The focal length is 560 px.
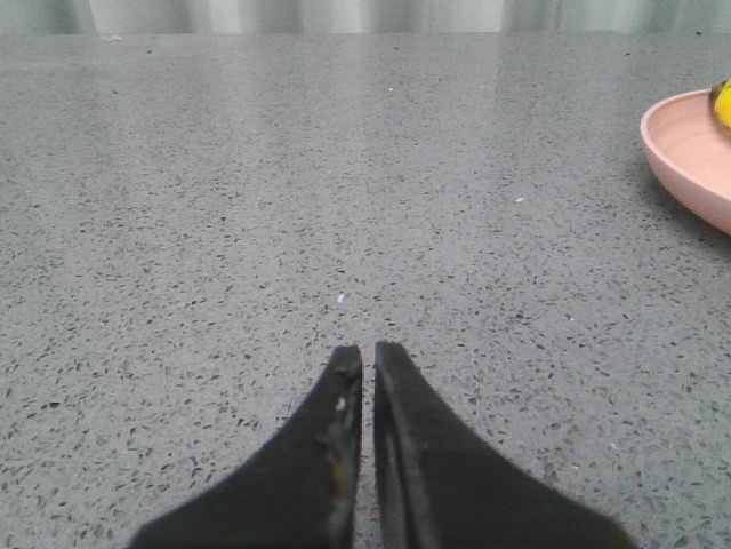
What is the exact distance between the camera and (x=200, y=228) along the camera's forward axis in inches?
10.90

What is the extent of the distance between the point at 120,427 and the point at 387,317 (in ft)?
0.32

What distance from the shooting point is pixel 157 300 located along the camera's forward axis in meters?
0.23

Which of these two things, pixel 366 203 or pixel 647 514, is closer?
pixel 647 514

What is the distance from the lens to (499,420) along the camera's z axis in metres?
0.17

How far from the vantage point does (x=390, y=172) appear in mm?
325

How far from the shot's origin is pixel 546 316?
0.703 ft

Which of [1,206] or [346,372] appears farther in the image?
[1,206]

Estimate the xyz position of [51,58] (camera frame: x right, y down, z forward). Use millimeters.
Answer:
(-315, -193, 570)

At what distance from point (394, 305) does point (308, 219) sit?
0.266 ft

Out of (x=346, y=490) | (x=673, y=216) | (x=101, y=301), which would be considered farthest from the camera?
(x=673, y=216)

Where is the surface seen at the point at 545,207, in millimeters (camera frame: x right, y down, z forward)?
(90, -22, 285)

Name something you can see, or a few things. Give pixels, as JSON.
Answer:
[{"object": "banana", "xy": [722, 103]}]

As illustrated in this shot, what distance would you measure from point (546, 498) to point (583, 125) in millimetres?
359

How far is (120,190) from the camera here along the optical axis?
315 millimetres

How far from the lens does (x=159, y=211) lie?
29.3 cm

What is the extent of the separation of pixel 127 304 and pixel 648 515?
0.19 m

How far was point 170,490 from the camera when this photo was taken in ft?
0.52
